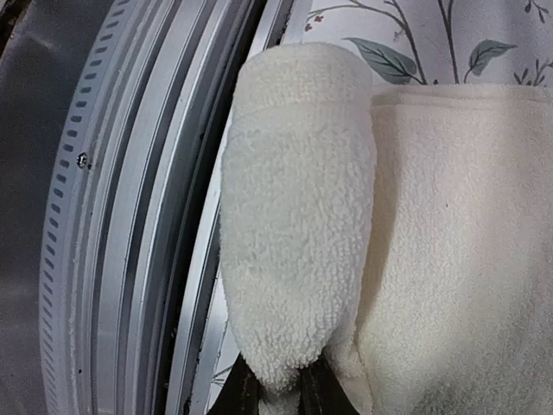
Is the spot at (525, 253) further away from the camera than the spot at (179, 277)? Return JSON.
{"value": false}
Let me know the depth of the spot at (506, 252). Use inches. Return JSON.
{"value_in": 3.1}
Depth comparison between the spot at (284, 165) and the spot at (66, 98): which is farther? Return JSON.
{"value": "spot at (66, 98)"}
So how far away from us is the spot at (31, 295) in this picture (inches)? Return JSON.
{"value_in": 7.5}
Where along the depth axis is the spot at (416, 223), counting from the camera (inches)? Return JSON.
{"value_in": 3.6}
